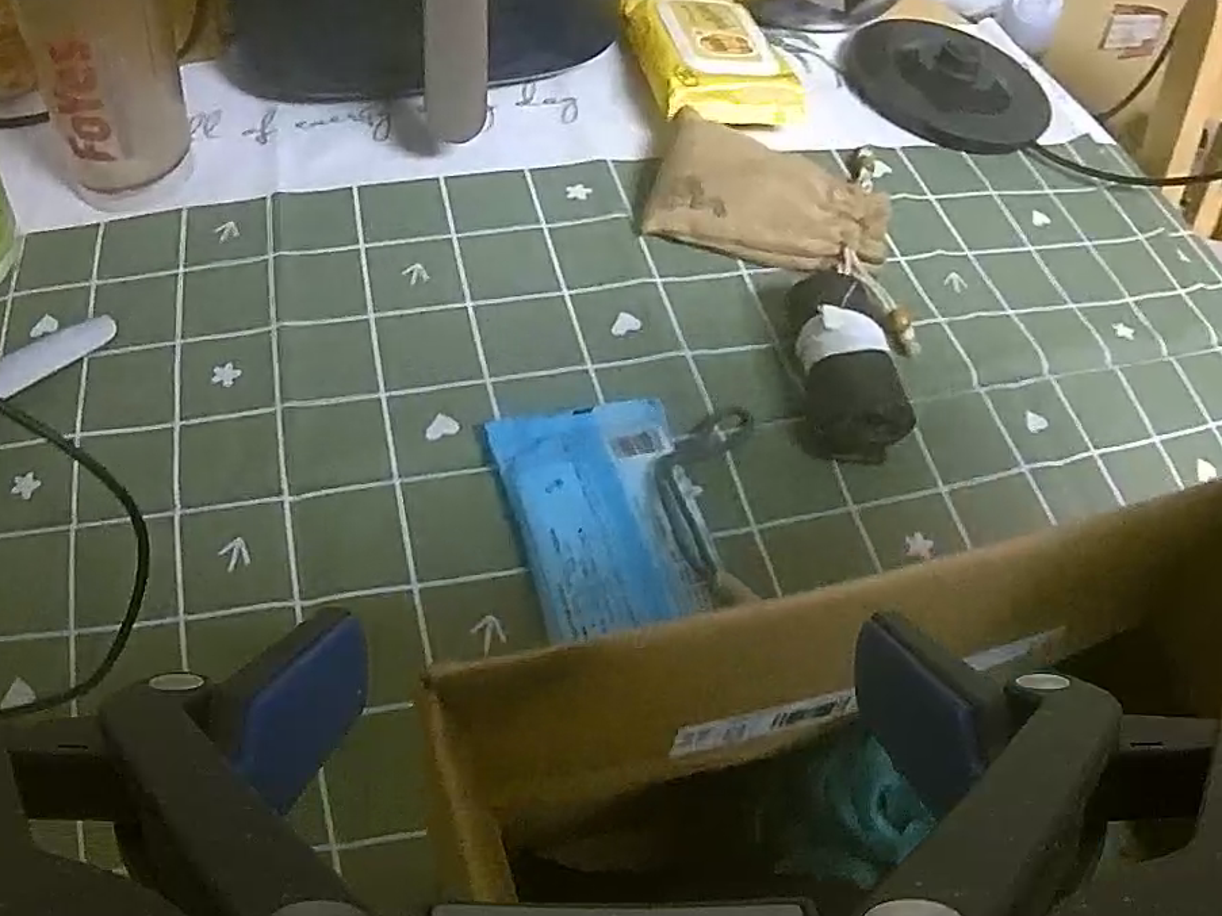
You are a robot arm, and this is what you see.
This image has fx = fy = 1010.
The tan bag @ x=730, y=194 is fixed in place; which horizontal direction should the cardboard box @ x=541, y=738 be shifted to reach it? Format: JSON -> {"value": "right"}
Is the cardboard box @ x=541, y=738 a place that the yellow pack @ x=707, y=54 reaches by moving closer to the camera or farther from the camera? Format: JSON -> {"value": "closer"}
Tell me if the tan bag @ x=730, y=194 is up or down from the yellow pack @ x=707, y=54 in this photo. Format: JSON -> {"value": "down"}
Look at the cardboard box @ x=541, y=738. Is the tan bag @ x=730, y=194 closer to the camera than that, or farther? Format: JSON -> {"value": "farther"}
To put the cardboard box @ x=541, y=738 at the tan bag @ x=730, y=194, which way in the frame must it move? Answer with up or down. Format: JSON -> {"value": "up"}
